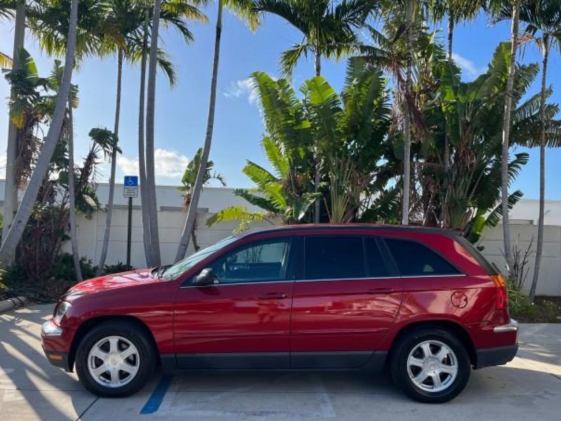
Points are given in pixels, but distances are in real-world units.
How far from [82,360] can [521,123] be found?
10.4 metres

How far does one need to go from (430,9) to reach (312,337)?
8.48m

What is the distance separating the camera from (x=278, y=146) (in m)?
11.8

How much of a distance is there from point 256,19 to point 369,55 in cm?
325

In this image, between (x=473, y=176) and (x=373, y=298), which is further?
(x=473, y=176)

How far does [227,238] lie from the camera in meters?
5.31

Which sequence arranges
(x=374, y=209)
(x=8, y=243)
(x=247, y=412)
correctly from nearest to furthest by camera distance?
(x=247, y=412)
(x=8, y=243)
(x=374, y=209)

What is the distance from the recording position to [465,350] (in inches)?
188

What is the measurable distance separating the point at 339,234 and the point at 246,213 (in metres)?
7.06

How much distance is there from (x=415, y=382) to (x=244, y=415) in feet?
5.63

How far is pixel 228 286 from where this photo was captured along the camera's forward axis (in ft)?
15.4

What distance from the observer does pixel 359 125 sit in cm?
1121

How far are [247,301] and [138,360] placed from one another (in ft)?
4.01

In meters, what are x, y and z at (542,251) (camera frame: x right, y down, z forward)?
(6.42, 1.00, 11.65)

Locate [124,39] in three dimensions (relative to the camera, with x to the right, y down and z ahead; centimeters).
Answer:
(-371, -405, 1122)

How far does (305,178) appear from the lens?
38.9ft

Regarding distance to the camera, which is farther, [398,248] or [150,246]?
[150,246]

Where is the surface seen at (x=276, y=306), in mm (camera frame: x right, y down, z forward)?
(-36, 941, 4627)

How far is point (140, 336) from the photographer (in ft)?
15.1

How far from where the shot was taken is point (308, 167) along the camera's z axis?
1182 centimetres

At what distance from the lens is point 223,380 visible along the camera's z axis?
527 cm

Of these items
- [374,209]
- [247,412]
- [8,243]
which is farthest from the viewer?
[374,209]

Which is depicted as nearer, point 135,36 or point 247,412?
point 247,412
